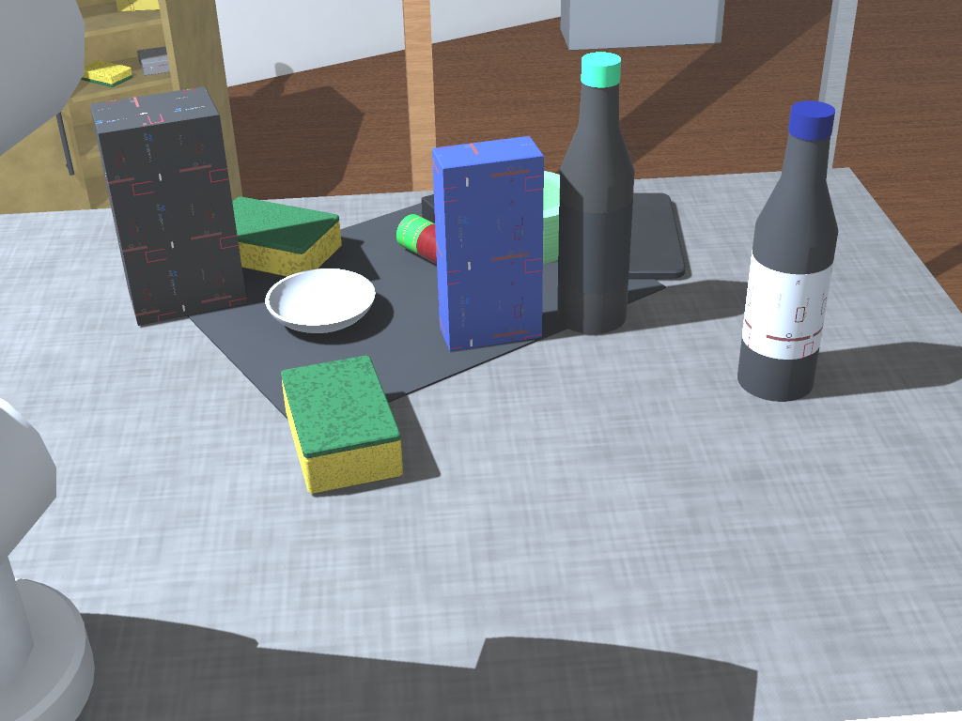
From the camera's viewpoint, the farther of the box seen at (489, 241) and the sponge seen at (284, 237) is the sponge.
As far as I can tell, the bottle seen at (596, 207) is 0.984 m from the camera.
The camera sees the spot at pixel (499, 333) at a depth of 1.035 m.
